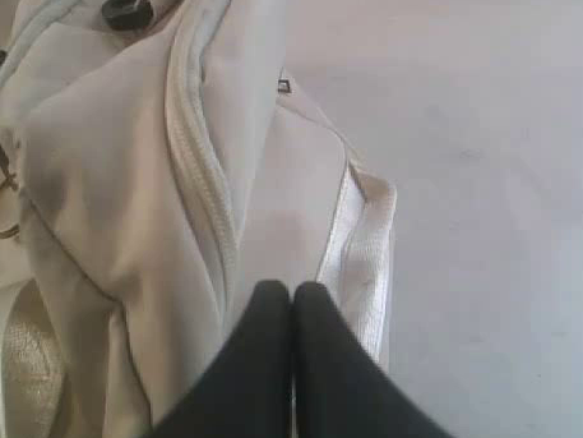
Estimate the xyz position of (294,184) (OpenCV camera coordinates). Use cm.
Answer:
(0.1, -1.8, 32.5)

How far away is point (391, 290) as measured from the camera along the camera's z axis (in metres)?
0.326

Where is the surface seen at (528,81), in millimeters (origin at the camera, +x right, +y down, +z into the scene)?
(180, -105, 475)

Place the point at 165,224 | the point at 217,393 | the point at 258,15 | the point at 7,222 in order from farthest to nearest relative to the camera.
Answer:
1. the point at 7,222
2. the point at 258,15
3. the point at 165,224
4. the point at 217,393

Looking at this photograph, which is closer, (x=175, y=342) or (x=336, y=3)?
(x=175, y=342)

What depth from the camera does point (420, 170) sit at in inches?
15.72

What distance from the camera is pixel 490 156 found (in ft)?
1.336

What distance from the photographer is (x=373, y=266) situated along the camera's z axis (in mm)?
294

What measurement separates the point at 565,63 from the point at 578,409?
0.311m

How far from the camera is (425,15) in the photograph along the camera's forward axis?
572 millimetres

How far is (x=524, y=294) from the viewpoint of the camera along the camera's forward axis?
32.1 cm

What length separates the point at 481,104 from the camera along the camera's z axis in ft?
1.490

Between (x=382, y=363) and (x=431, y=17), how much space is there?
0.383 m

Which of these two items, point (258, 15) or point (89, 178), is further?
point (258, 15)

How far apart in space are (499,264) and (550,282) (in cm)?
2.5

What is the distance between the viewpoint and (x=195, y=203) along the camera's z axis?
5.77 inches

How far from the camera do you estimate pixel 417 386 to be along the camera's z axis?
0.936ft

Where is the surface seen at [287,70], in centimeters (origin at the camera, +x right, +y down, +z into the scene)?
(-0.3, -12.1, 50.6)

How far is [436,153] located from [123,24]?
9.63 inches

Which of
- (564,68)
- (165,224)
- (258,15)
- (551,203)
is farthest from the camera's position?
(564,68)

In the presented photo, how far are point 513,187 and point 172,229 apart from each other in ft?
0.952

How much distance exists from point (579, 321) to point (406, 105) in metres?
0.206

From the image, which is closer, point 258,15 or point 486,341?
point 258,15
